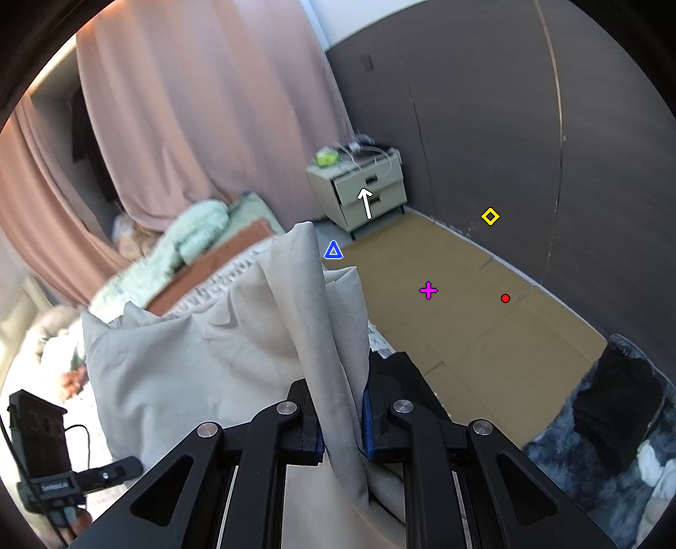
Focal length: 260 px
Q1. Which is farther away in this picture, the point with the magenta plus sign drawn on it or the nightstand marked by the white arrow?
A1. nightstand marked by the white arrow

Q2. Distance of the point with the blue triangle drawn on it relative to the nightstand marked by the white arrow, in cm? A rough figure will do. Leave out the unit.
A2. 38

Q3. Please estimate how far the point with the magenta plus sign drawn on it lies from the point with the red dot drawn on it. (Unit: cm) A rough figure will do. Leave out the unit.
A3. 34

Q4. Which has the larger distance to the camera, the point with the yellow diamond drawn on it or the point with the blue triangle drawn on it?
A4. point with the blue triangle drawn on it

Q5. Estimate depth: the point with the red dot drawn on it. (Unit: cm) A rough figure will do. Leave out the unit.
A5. 91

